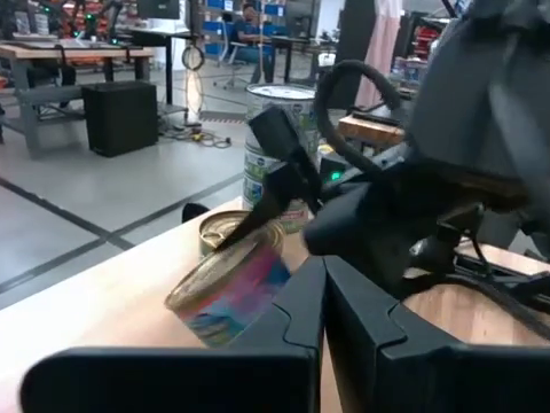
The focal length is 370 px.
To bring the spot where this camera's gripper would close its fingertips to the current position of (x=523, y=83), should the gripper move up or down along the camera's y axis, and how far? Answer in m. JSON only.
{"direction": "up", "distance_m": 0.066}

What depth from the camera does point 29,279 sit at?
188.9 cm

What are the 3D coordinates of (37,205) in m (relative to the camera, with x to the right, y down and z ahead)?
(-1.589, -0.004, 2.540)

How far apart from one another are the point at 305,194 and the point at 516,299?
543mm

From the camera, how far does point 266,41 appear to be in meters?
5.765

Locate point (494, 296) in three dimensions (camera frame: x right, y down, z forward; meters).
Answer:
(0.363, 0.149, 0.592)

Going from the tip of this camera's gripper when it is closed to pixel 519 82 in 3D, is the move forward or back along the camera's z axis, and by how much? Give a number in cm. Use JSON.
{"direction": "forward", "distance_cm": 2.3}

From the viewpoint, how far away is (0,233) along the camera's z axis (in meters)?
2.216

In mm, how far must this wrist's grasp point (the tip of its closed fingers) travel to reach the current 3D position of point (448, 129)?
82

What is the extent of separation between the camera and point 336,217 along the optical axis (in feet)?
0.634

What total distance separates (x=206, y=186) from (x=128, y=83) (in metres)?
1.386

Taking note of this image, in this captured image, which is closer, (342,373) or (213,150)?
(342,373)

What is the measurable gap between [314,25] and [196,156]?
3237 mm

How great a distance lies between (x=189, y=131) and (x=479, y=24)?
4.306m

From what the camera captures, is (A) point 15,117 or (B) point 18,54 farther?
(A) point 15,117

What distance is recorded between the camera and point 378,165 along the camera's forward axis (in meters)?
0.219

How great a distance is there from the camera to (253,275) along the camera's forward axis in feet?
0.791

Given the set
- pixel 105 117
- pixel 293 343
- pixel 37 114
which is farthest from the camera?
pixel 37 114

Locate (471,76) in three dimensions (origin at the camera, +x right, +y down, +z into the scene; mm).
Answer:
(75, -50, 138)

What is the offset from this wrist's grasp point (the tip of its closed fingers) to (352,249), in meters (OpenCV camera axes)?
(0.023, 0.001, 0.074)

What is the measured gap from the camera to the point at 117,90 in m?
3.325

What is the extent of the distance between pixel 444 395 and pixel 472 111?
0.128 metres

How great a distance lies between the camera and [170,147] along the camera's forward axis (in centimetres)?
382.1

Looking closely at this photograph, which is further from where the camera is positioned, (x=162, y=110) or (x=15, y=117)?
(x=162, y=110)

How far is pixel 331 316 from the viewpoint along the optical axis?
0.288 feet

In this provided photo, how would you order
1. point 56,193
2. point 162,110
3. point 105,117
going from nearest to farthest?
1. point 56,193
2. point 105,117
3. point 162,110

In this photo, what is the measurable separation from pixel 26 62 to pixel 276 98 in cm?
360.1
